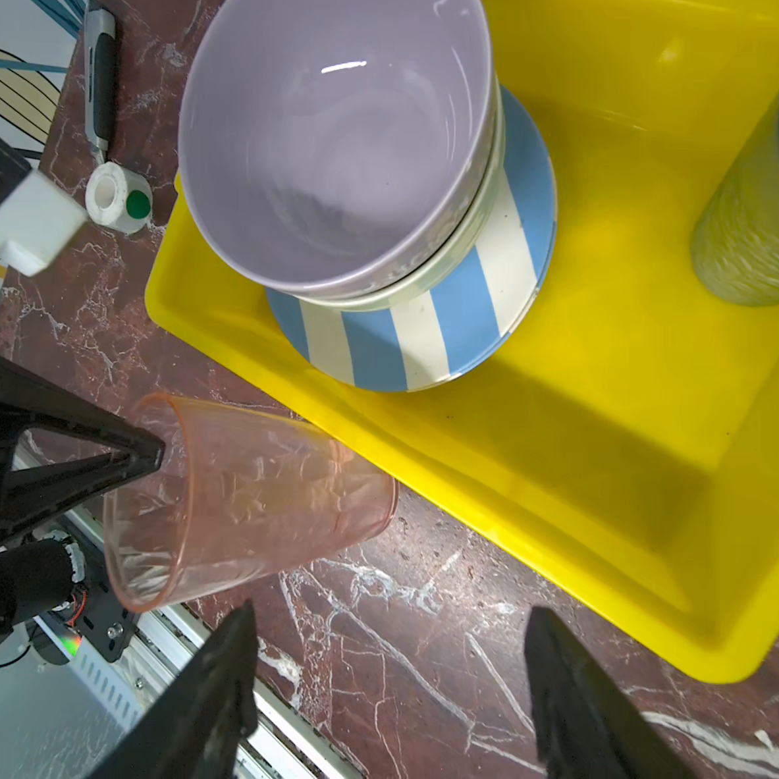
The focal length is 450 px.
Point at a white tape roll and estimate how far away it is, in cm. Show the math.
Pixel: (119, 195)
Endpoints: (87, 187), (151, 208)
Apparent size = sqrt((151 - 87)^2 + (208 - 187)^2) = 67 px
Real size: about 6.0 cm
Distance = focal length * real size / apparent size = 450 * 6.0 / 67 = 40.3 cm
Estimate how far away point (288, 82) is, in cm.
24.2
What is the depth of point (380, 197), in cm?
25.0
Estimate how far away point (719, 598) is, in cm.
20.1
